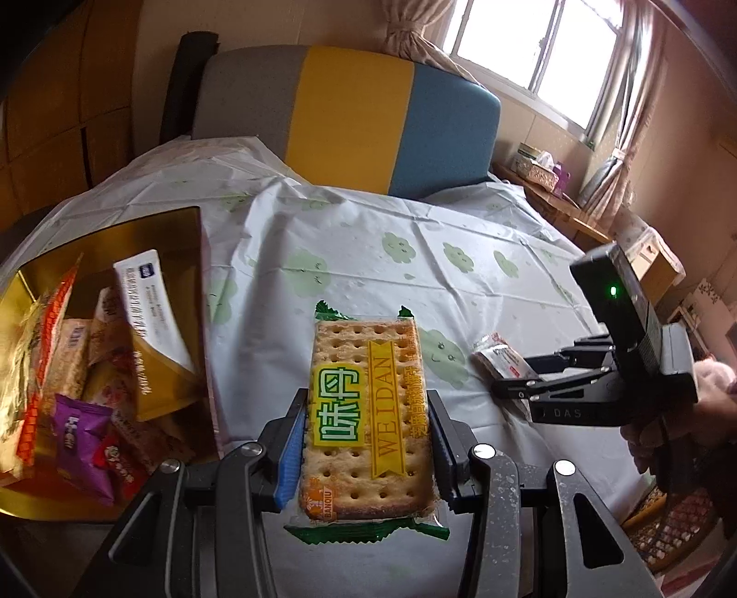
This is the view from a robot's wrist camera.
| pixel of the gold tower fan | Gold tower fan not found |
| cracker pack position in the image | (366, 422) |
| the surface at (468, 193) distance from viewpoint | 89.6 centimeters |
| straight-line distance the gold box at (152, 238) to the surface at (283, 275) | 16.2 centimeters |
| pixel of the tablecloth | (368, 256) |
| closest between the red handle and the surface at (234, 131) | No red handle in this image |
